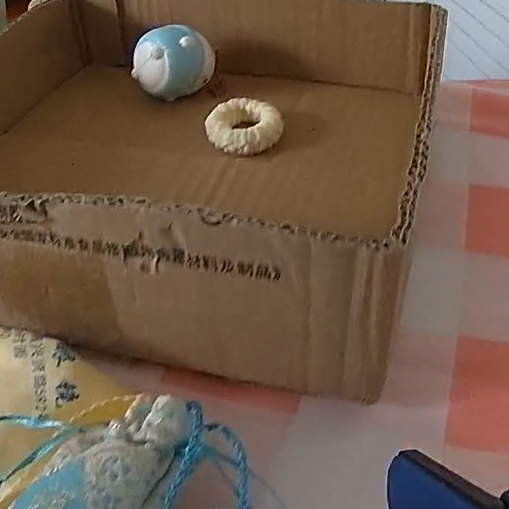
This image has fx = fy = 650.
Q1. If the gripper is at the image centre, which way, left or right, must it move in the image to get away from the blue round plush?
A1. Right.

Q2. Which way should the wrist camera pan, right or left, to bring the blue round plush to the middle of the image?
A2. Left.

